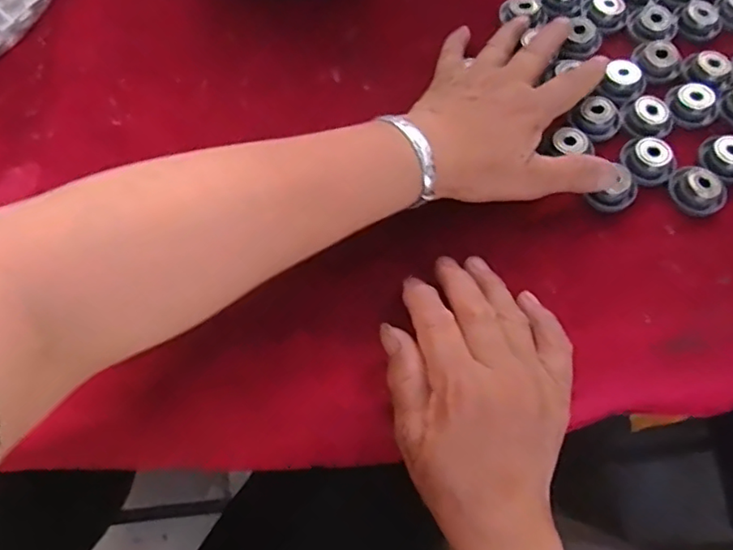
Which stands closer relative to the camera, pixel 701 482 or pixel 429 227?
pixel 429 227

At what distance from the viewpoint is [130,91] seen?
41.3 cm

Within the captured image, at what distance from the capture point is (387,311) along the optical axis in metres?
0.328

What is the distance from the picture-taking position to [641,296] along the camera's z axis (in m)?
0.340

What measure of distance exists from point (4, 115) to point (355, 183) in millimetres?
272

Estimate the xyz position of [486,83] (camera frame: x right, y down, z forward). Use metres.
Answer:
(0.074, -0.118, 0.364)

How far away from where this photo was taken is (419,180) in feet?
1.033

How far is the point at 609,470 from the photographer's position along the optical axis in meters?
0.883

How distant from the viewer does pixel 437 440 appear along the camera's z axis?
285mm

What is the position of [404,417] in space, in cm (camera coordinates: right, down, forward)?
(1.9, 7.2, 29.9)

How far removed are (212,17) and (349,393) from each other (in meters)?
0.305

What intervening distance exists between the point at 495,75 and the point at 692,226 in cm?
15.4

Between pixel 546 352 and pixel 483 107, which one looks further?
pixel 483 107

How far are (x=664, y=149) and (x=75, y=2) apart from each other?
1.395ft

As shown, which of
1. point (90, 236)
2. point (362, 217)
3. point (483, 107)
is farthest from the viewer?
point (483, 107)

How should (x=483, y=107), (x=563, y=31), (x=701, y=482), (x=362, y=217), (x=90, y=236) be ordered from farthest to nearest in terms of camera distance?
(x=701, y=482) > (x=563, y=31) > (x=483, y=107) > (x=362, y=217) > (x=90, y=236)

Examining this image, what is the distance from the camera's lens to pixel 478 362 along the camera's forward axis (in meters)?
0.291

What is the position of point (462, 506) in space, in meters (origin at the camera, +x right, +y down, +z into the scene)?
(0.046, 0.111, 0.284)

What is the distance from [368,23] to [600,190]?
0.213m

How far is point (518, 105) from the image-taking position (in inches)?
13.85

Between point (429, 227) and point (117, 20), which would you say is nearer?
point (429, 227)

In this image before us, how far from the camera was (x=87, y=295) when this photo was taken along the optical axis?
0.726ft

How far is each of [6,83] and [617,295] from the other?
1.397 feet
